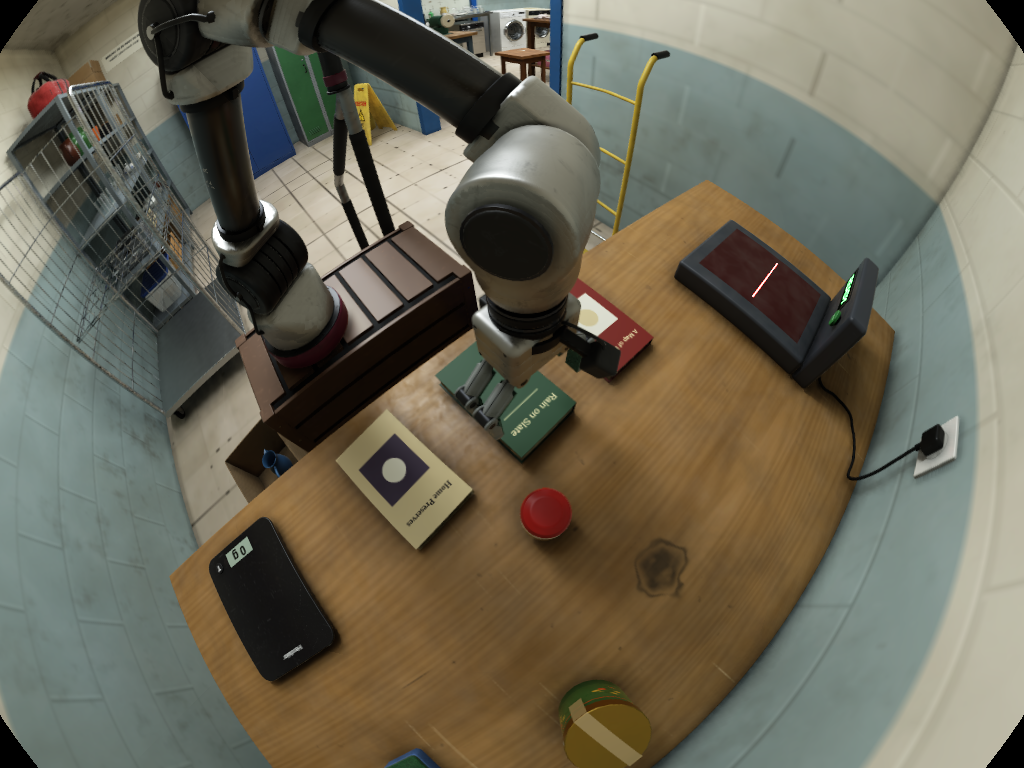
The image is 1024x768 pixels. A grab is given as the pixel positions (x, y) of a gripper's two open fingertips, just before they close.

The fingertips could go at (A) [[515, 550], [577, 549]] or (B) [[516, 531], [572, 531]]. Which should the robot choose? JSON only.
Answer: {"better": "B", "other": "slips"}

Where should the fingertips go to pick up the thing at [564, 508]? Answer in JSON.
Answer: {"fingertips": [[513, 503], [575, 526]]}

